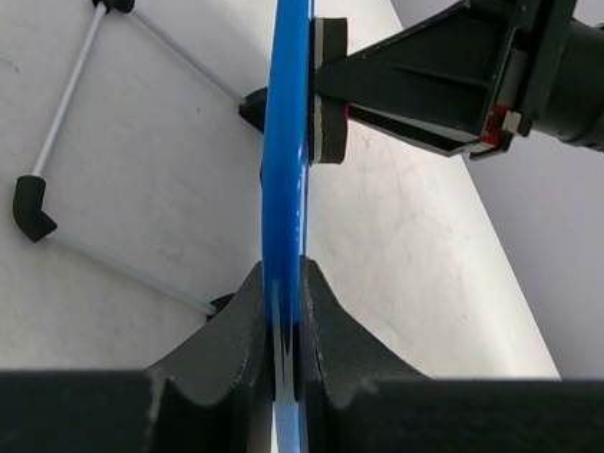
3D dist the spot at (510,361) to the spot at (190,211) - 17.9 in.
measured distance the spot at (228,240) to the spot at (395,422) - 11.3 in.
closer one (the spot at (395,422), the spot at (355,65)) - The spot at (395,422).
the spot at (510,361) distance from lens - 24.4 in.
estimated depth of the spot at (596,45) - 10.2 in.
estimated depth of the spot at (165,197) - 11.4 in.
